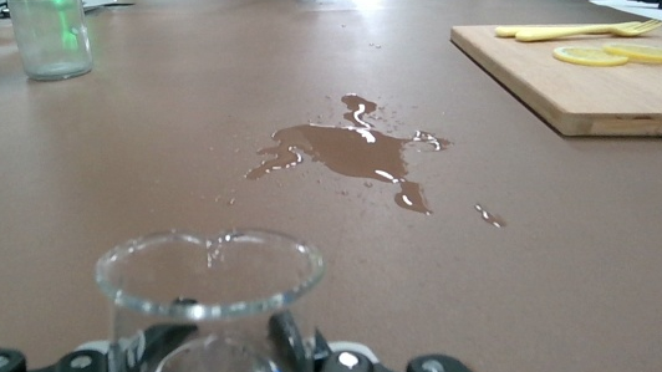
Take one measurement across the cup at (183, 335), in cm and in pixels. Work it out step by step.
True span ≈ 5.4 cm
Endpoints: (112, 337), (313, 333)
Span in the image = sqrt((313 - 112)^2 + (337 - 333)^2) = 201 px
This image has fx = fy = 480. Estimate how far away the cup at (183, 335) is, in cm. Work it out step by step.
Depth = focal length * true span / span in the image = 480 * 5.4 / 201 = 12.9 cm
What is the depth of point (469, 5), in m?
0.883
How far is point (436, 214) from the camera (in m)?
0.233
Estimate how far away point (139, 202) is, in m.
0.257
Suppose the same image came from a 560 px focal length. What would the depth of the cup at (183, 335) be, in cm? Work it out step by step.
Depth = focal length * true span / span in the image = 560 * 5.4 / 201 = 15.0 cm
